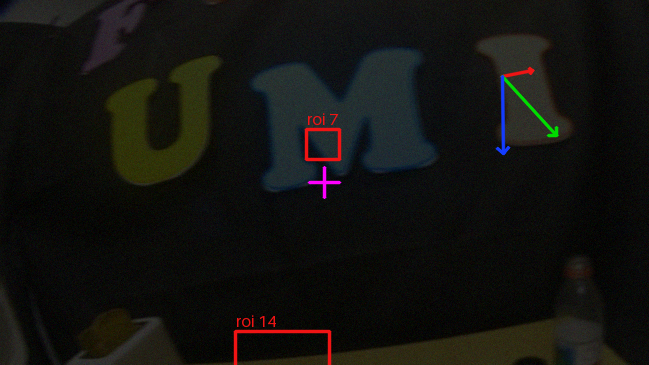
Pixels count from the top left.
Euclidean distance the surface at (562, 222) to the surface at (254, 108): 69.9 cm
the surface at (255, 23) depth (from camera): 79.9 cm
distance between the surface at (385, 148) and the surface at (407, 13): 37.1 cm
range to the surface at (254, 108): 77.6 cm
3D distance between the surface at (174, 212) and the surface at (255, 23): 51.8 cm
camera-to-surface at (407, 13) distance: 73.8 cm
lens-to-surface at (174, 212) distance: 80.2 cm
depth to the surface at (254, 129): 77.3 cm
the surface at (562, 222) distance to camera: 62.2 cm
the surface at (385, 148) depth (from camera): 71.2 cm
